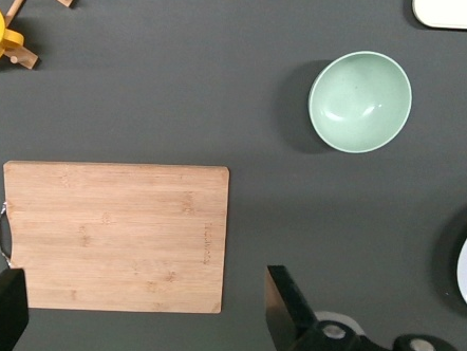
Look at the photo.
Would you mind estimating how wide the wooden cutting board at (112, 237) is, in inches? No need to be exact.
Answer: roughly 13 inches
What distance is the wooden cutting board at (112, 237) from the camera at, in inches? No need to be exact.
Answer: roughly 24 inches
